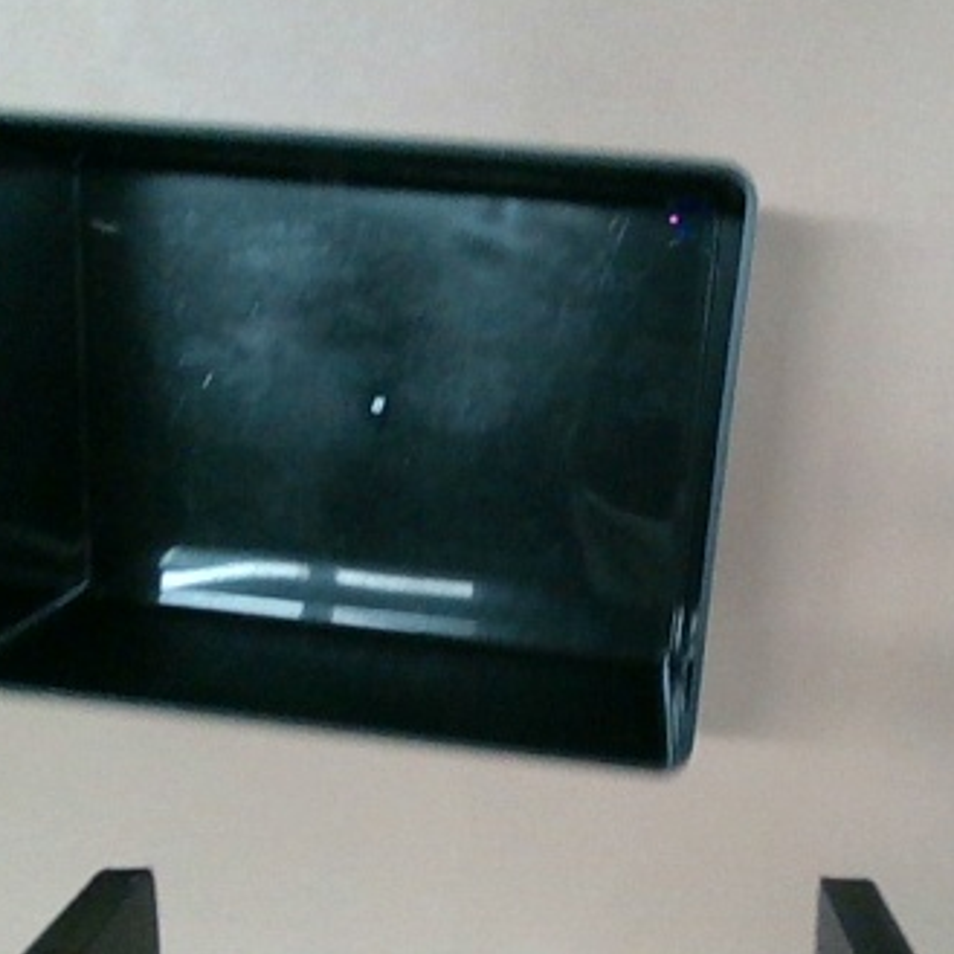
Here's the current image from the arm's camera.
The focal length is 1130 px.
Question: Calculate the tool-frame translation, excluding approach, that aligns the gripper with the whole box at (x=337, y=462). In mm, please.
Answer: It's 97 mm to the left and 33 mm up.

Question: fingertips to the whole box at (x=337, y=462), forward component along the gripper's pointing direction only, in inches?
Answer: Around 14.8 in to go.

